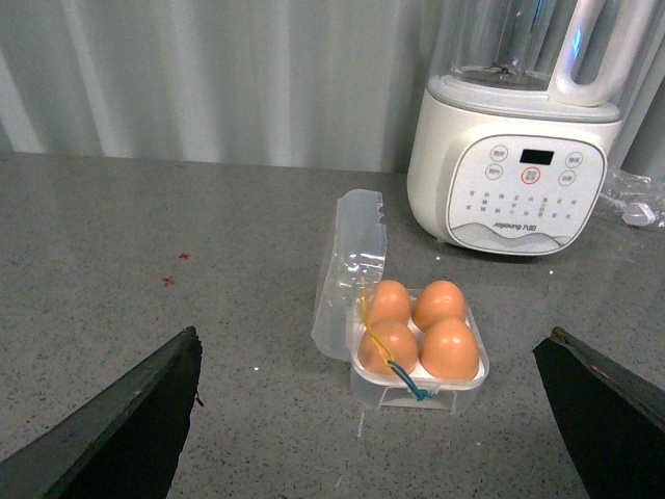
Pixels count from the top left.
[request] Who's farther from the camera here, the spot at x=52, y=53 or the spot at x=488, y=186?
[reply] spot at x=52, y=53
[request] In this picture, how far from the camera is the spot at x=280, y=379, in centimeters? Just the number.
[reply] 32.1
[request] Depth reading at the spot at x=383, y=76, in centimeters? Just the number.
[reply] 63.9
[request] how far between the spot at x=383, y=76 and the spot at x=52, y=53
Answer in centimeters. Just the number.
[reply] 51.0
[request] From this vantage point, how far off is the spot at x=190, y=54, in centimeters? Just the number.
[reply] 62.7
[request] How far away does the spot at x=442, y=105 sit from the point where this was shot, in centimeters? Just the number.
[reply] 43.5
